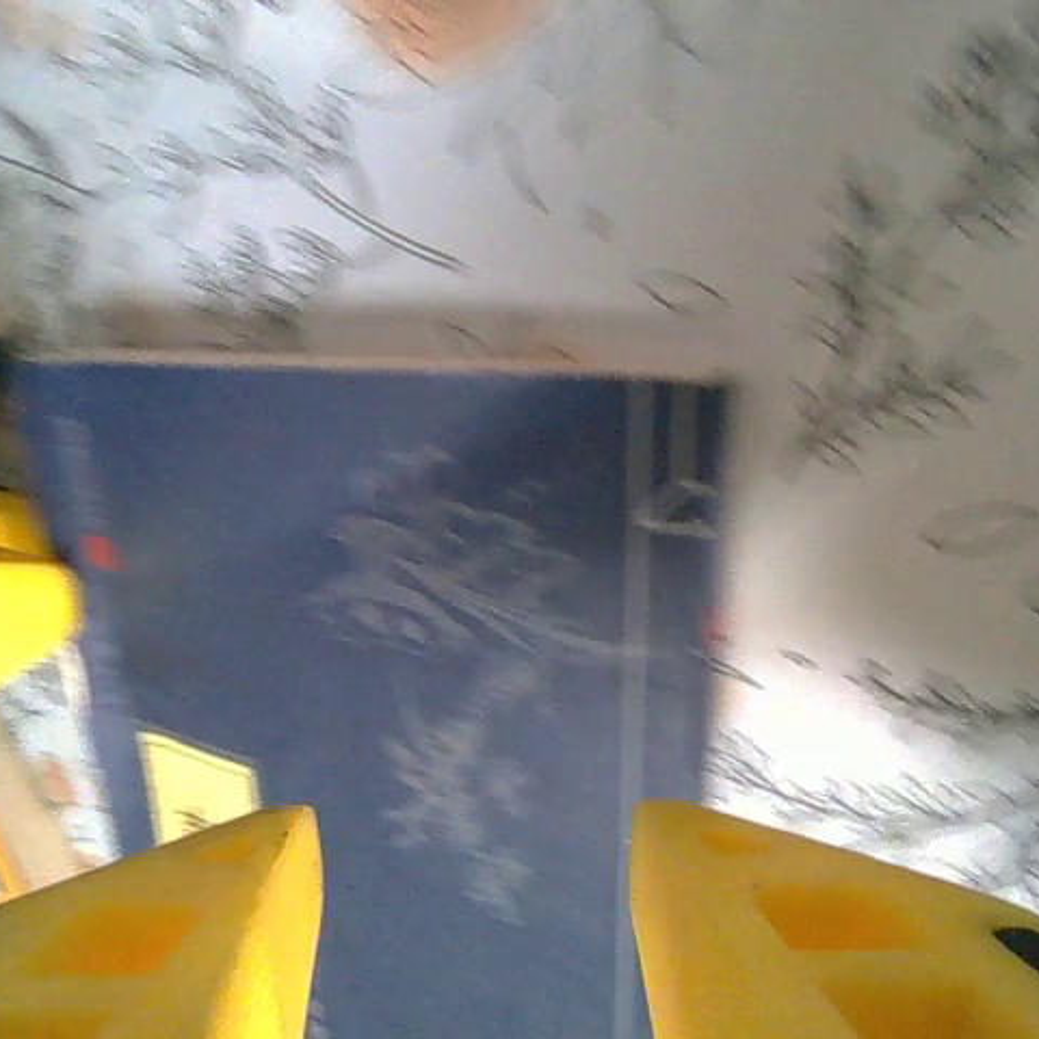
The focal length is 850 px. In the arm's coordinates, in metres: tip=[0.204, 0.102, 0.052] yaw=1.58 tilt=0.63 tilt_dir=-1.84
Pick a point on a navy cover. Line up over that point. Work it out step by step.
Navy cover: at (395, 585)
Going straight down, the gripper lands at: (616, 708)
Gap right in the image ≈ -0.036 m
Gap up in the image ≈ 0.013 m
Image right, in the arm's axes = (cos(yaw), sin(yaw)) = (cos(1.58), sin(1.58)) = (-0.009, 1.000)
Image up, in the arm's axes = (-sin(yaw), cos(yaw)) = (-1.000, -0.009)
Move = gap right × image right + gap up × image up = -0.036 × (-0.009, 1.000) + 0.013 × (-1.000, -0.009) = (-0.013, -0.036) m
Goal = tip + move = (0.204, 0.102) + (-0.013, -0.036) = (0.191, 0.066) m
Distance to move = √((-0.013)² + (-0.036)²) = 0.038 m
Lined up to begin with (within 0.02 m)? 0.038 ≥ 0.02, so no
